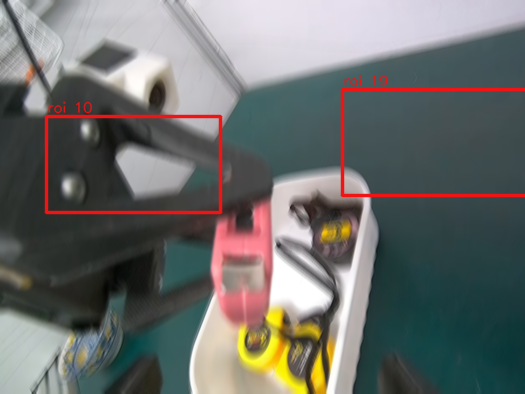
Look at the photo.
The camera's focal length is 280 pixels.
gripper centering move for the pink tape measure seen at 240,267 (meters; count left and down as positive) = 0.011, -0.031
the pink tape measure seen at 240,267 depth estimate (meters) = 0.094
